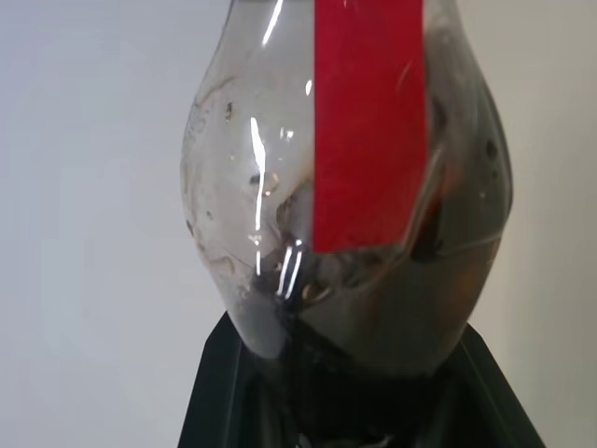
Tell me the distance from the viewpoint to pixel (240, 399).
approx. 6.0 centimeters

How much distance lies between pixel (192, 402) and pixel (495, 386), point to point?
approx. 5.4 centimeters

So is pixel (192, 402) further from the camera than 3 centimeters, would you say? True or false?
true

